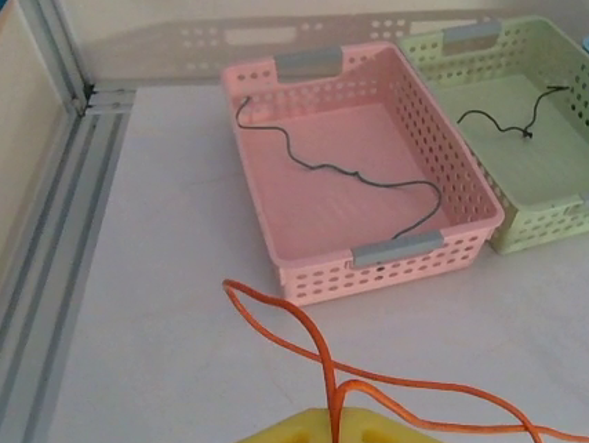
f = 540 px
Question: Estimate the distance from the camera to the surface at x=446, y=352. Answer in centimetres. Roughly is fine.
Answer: 47

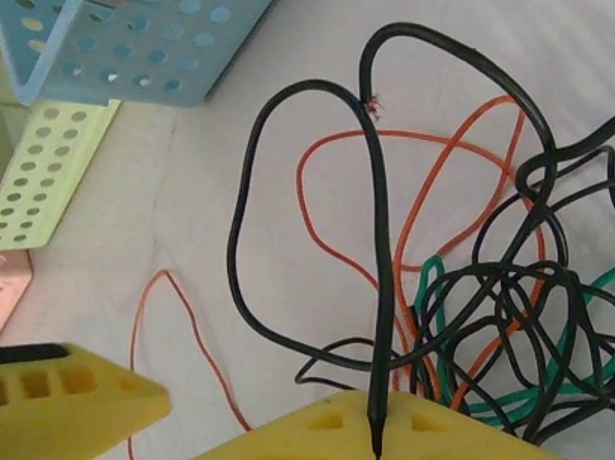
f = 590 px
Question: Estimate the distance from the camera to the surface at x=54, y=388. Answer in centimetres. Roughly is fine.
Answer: 20

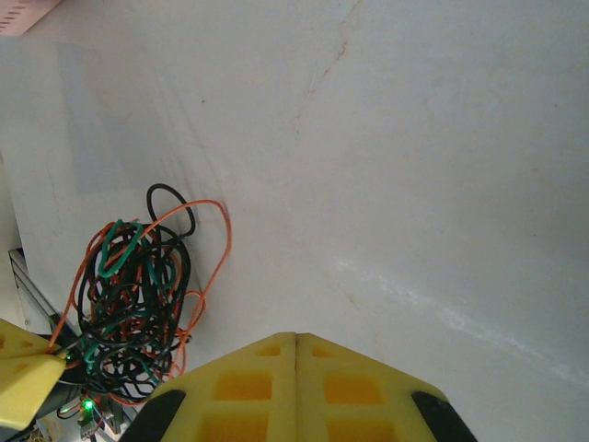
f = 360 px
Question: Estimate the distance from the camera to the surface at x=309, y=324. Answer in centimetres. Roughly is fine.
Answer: 17

